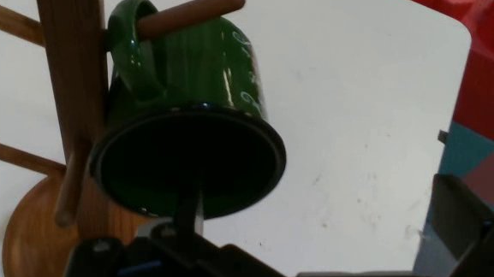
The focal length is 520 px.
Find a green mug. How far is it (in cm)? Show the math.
Pixel: (194, 144)
Opposite edges: (108, 101), (266, 122)
Apparent size = √((266 - 108)² + (122 - 101)²) = 159 px
Actual size ≈ 7.7 cm
Depth = focal length × actual size / apparent size = 520 × 7.7 / 159 = 25.2 cm
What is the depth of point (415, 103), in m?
0.593
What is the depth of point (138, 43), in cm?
21.6
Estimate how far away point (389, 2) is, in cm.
68.7
